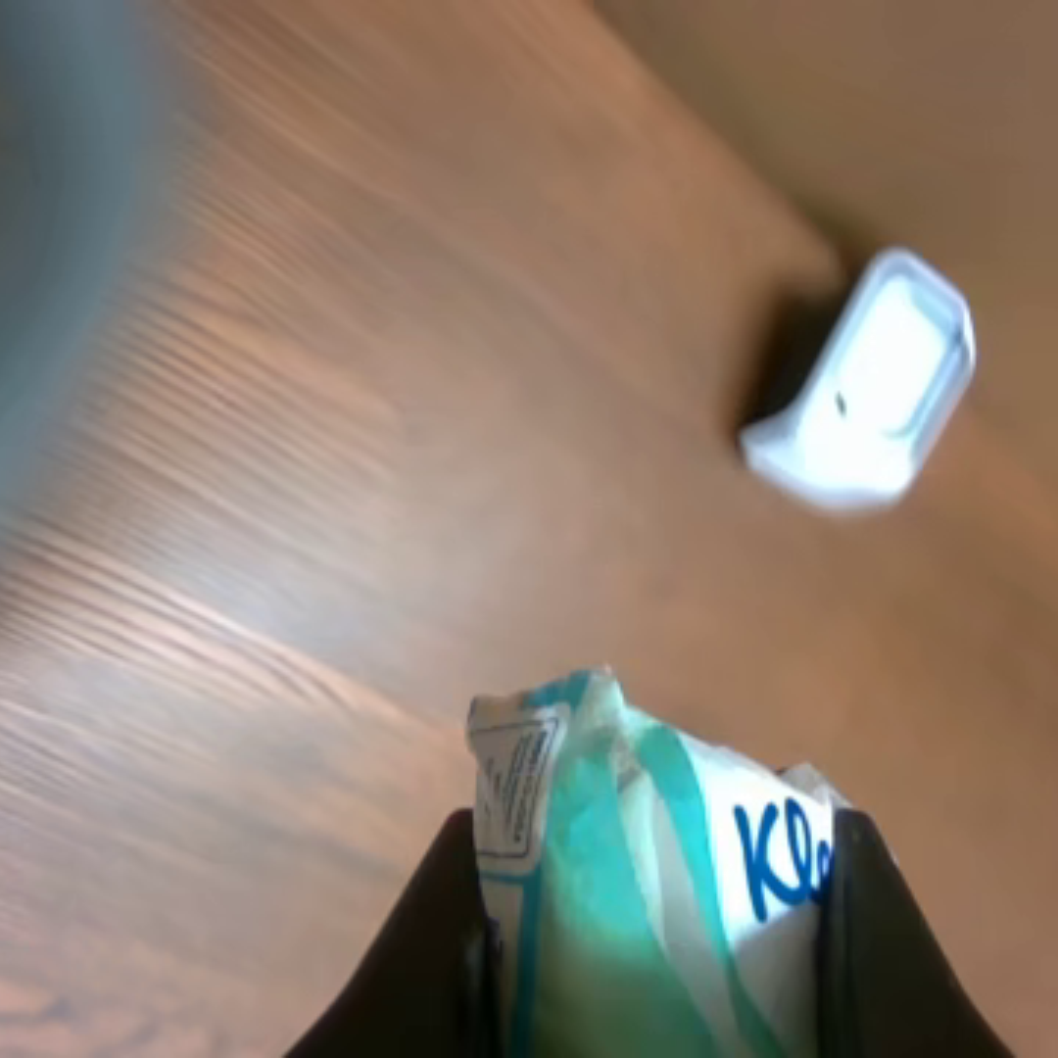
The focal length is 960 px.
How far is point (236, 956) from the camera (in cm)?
41.5
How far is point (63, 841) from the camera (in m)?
0.38
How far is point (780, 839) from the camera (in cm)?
7.8
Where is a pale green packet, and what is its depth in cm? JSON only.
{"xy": [656, 853], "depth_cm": 7.5}
